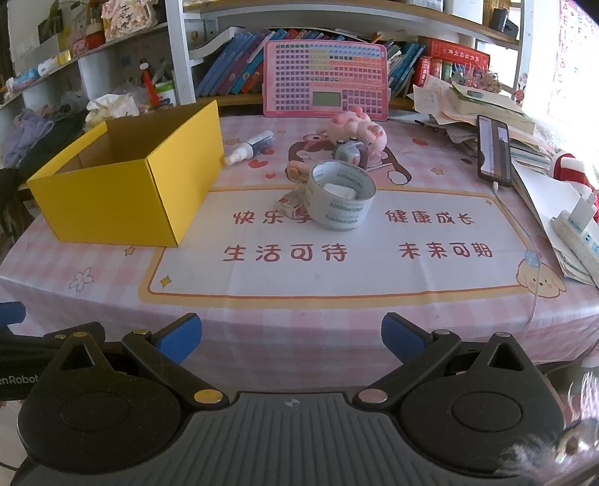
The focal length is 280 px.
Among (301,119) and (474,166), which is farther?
(301,119)

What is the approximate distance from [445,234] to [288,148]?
0.324 meters

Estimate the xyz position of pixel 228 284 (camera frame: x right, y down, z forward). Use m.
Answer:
(-0.062, 0.035, 0.279)

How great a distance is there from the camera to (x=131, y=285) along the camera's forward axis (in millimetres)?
279

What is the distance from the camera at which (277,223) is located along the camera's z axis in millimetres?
345

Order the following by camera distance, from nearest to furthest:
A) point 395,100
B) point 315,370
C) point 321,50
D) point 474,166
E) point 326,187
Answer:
point 315,370
point 326,187
point 474,166
point 321,50
point 395,100

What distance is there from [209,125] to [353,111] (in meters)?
0.264

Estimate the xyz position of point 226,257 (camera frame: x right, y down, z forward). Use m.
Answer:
(-0.069, 0.009, 0.305)

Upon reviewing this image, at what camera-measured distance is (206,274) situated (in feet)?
0.948

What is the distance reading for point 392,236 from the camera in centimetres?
32.3

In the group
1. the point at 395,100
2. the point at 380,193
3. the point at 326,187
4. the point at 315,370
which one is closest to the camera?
the point at 315,370

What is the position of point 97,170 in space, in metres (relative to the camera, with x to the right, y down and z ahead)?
(-0.208, -0.086, 0.244)

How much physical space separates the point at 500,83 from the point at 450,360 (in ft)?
3.016

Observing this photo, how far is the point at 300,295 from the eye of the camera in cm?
26.7

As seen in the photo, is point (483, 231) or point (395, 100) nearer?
point (483, 231)

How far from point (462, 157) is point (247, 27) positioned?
0.770m

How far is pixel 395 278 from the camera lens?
0.277 m

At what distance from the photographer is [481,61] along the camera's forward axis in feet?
1.805

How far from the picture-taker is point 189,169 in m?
0.333

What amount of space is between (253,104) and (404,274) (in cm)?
68.7

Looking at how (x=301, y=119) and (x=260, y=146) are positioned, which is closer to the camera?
(x=260, y=146)

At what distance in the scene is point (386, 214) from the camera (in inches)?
13.92

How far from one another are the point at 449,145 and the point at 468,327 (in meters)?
0.487
